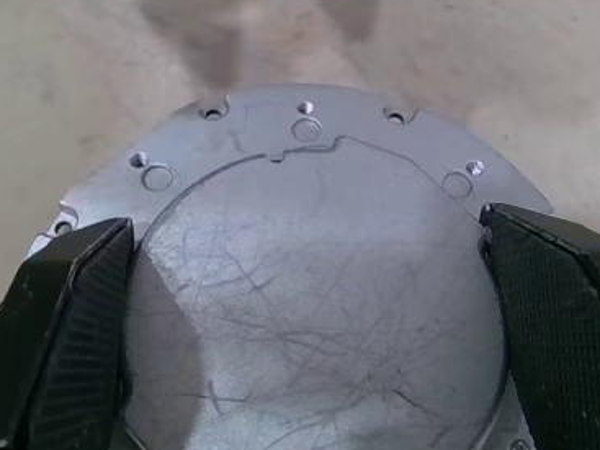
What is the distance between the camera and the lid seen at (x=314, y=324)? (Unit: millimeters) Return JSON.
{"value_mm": 96}

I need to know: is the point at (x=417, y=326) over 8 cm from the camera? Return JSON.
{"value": true}

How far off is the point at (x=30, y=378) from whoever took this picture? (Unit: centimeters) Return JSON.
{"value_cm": 6.2}

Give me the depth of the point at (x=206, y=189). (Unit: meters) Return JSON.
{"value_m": 0.105}

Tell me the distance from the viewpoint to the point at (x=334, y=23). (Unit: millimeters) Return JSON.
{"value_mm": 165}

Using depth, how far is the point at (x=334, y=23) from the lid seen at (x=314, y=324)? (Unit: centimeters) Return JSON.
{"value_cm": 9.6}

